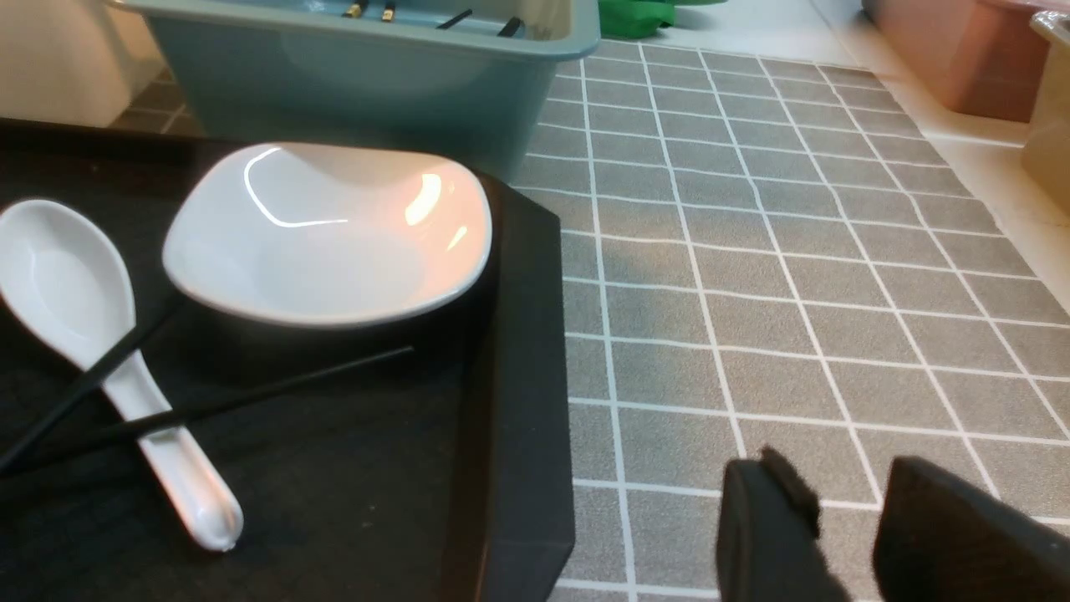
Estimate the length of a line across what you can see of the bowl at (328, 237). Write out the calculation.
Actual size ≈ 13.0 cm
Edges: (172, 224), (489, 251)
Size in the image = sqrt((489 - 172)^2 + (251 - 224)^2) = 318 px
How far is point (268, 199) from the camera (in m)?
0.36
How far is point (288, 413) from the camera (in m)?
0.28
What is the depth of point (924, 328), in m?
0.39
